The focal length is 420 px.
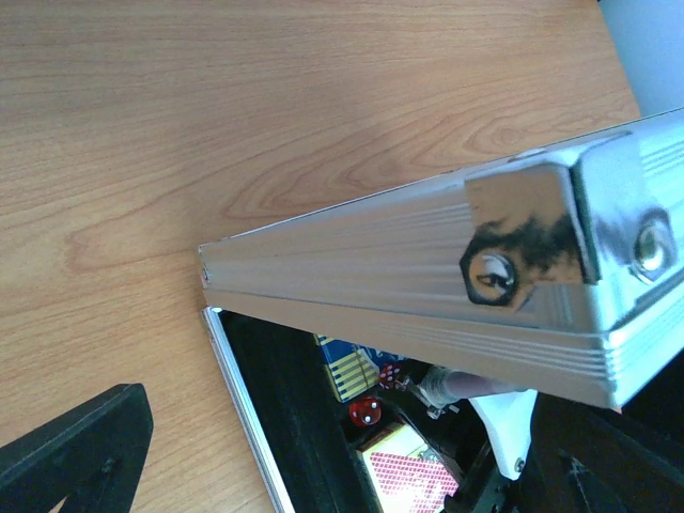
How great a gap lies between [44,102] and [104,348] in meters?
0.143

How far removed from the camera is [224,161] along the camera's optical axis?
27.7cm

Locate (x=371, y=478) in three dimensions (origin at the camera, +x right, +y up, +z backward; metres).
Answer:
(0.021, -0.135, -0.256)

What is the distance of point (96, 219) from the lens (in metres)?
0.235

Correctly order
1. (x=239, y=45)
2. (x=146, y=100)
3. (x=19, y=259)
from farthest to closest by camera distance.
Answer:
(x=239, y=45), (x=146, y=100), (x=19, y=259)

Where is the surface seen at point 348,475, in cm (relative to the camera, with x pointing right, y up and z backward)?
(0.7, -13.5, -26.0)

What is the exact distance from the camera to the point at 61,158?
0.232 meters

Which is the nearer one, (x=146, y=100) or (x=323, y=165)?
(x=146, y=100)

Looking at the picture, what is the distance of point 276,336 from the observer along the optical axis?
0.260 m

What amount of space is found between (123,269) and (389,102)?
0.248 meters

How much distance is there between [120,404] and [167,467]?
17.6 centimetres

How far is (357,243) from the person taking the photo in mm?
86

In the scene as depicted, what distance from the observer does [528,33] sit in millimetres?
480

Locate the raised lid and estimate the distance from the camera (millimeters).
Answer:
(429,310), 72 millimeters

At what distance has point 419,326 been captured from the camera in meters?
0.075

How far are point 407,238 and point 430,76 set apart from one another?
0.364 metres

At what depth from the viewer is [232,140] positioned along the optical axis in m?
0.282

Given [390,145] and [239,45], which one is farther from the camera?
[390,145]
